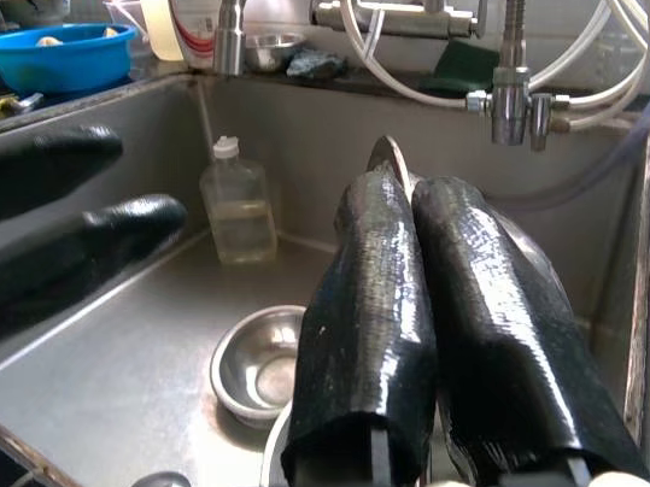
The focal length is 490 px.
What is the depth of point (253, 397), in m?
0.438
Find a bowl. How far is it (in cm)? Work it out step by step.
Location: (255, 357)
Endpoints: (245, 423), (261, 310)
Apparent span = √((261 - 245)² + (423 - 310)²) = 114 px
Actual span ≈ 10.9 cm
Distance from the camera = focal length × actual span / apparent span = 490 × 10.9 / 114 = 46.9 cm
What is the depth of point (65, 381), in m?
0.475
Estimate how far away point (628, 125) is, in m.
0.386
